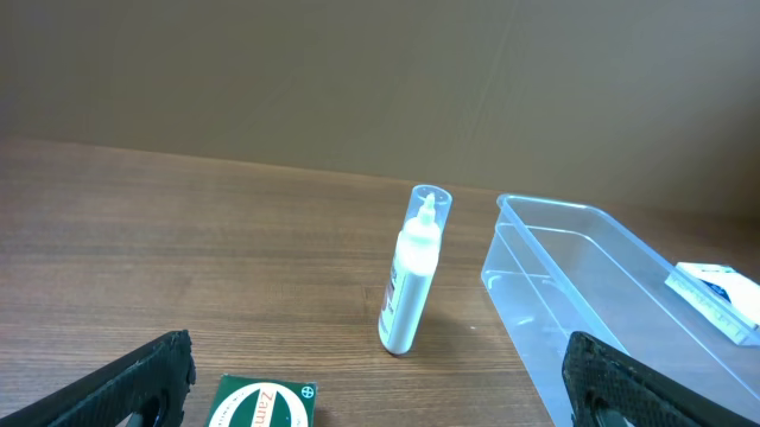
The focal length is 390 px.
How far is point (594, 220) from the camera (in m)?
0.410
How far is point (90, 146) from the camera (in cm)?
52.3
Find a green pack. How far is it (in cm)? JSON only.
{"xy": [254, 402], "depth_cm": 22.8}
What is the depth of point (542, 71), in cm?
57.2
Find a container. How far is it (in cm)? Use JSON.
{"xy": [550, 265], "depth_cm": 29.4}
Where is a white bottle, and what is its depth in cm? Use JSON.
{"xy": [418, 243], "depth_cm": 27.5}
